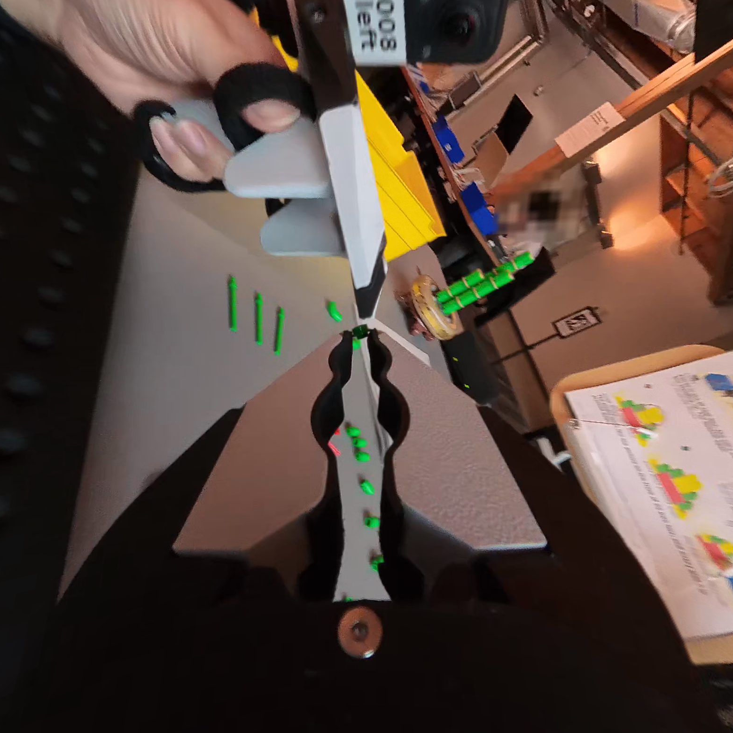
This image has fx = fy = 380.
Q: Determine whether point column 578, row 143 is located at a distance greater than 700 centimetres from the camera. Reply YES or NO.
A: NO
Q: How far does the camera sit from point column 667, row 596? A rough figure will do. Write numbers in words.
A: Forty centimetres
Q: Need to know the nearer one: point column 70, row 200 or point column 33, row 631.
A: Point column 33, row 631
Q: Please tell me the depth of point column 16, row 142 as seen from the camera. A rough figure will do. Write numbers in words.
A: Eighteen centimetres
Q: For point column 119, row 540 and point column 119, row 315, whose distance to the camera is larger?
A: Point column 119, row 315
